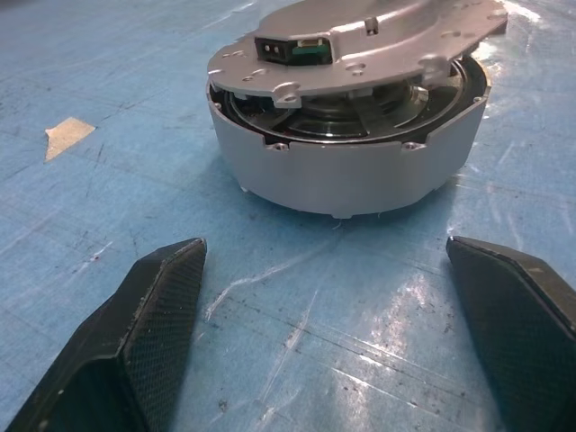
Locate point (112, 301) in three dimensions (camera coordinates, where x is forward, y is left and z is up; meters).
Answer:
(0.067, 0.034, -0.016)

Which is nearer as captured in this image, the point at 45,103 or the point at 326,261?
the point at 326,261

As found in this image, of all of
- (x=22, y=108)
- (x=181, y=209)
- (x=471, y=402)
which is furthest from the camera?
(x=22, y=108)

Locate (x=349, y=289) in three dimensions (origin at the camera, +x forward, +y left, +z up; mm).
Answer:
(102, -17, -21)

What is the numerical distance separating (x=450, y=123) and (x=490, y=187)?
47 mm

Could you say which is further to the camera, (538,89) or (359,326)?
(538,89)

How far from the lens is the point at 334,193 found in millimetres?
102

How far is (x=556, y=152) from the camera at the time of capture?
13.6cm

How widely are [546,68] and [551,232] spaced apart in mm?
126

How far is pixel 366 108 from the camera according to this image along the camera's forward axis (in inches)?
3.81

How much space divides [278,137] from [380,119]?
28mm

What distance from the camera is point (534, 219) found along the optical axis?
0.114 metres

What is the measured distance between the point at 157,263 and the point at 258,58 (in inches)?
2.67

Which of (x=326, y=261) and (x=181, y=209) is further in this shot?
(x=181, y=209)

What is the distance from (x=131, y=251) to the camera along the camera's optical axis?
118mm

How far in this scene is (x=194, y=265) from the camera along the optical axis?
0.095m

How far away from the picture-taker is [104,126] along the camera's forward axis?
178mm

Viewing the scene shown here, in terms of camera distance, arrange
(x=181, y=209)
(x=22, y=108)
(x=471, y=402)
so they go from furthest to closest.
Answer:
(x=22, y=108) > (x=181, y=209) > (x=471, y=402)

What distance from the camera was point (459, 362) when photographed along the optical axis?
8.5cm

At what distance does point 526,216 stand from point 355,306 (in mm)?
67

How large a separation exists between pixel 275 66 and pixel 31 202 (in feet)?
0.374

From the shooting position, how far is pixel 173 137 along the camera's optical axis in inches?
6.50

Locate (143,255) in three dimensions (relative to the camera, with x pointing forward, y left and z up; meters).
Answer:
(0.116, 0.048, -0.012)
